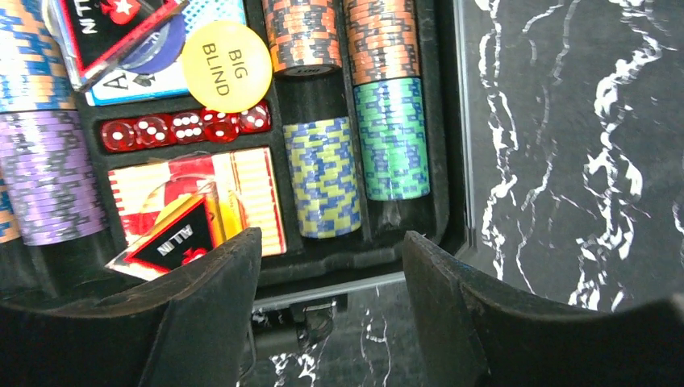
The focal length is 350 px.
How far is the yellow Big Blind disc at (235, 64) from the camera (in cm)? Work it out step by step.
Actual size ≈ 4.7 cm
Edge pixels: (185, 75), (269, 58)
Size in the image = √((269 - 185)² + (75 - 58)²) = 86 px
Distance = focal length · actual size / size in the image = 350 · 4.7 / 86 = 19.1 cm
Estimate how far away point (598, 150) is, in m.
0.269
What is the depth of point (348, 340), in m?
0.270
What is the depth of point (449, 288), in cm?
8.9
